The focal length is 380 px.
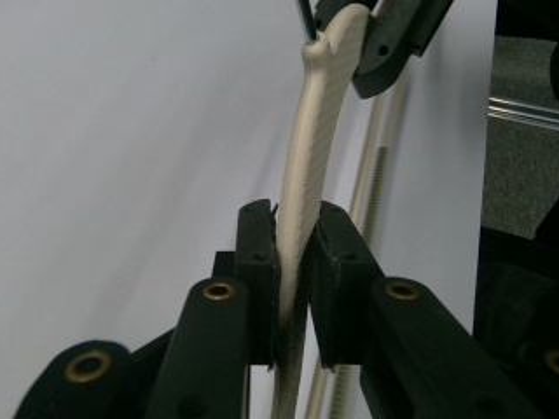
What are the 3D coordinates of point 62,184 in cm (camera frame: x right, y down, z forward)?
(-15.3, -1.8, 25.4)

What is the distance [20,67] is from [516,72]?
4.403 feet

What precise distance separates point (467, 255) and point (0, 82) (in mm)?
385

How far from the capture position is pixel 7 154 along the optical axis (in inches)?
10.53

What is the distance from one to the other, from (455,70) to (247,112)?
0.561ft

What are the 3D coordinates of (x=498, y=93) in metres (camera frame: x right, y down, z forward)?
(0.646, -0.345, 1.169)

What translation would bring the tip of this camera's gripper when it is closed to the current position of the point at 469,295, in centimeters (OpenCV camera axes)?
(10.3, 4.0, 10.3)

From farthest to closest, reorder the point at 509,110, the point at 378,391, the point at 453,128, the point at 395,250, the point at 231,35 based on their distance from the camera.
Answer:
the point at 509,110 → the point at 231,35 → the point at 453,128 → the point at 395,250 → the point at 378,391

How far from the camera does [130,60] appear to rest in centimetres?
32.4

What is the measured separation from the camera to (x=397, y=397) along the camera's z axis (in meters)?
0.067

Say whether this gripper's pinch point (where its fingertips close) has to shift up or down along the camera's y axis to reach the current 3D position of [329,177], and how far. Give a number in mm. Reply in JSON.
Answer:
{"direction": "up", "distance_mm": 29}

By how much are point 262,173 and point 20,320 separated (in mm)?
172

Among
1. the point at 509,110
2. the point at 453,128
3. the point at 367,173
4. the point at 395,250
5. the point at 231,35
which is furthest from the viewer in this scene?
the point at 509,110

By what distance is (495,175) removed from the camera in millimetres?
1028

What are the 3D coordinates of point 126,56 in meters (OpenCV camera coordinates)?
(-0.136, -0.136, 0.326)

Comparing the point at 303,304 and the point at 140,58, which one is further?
the point at 140,58

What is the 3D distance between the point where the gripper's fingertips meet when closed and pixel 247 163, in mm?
158

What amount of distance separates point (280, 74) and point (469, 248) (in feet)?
0.633

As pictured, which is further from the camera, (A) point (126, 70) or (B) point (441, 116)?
(A) point (126, 70)

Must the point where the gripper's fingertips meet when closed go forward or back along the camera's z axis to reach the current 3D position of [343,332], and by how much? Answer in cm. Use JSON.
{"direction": "back", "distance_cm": 3.3}

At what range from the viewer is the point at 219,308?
66 mm

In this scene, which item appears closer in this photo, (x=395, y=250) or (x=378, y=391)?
(x=378, y=391)

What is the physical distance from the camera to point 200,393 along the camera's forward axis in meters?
0.049

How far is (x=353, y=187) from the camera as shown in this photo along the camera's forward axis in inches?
10.05

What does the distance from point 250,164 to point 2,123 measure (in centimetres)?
20.5

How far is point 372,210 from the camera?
0.807 feet

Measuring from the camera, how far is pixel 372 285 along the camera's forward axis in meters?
0.075
